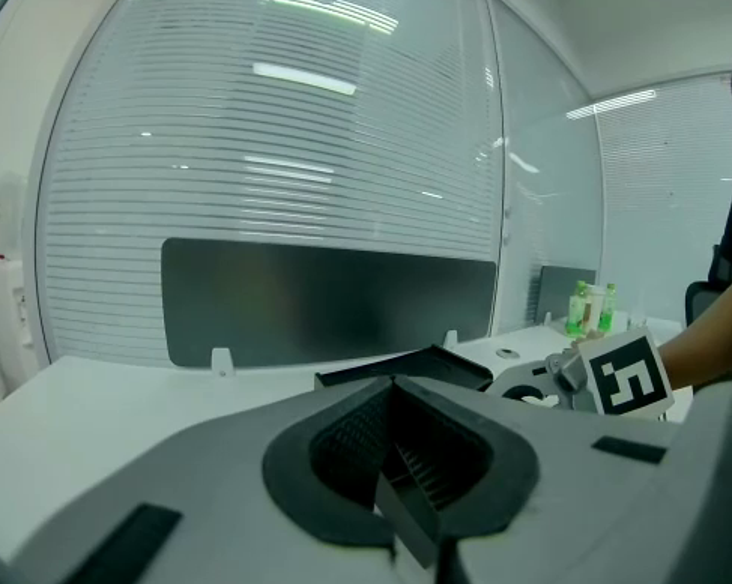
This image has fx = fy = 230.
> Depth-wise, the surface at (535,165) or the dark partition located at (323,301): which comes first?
Of the dark partition located at (323,301) and the surface at (535,165), the one nearer the lens is the dark partition located at (323,301).
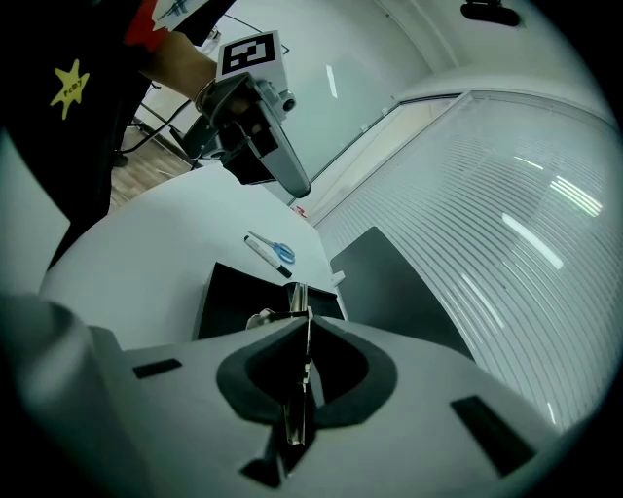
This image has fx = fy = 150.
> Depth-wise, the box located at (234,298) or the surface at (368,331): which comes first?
Of the surface at (368,331) and the box located at (234,298), the one nearer the lens is the surface at (368,331).
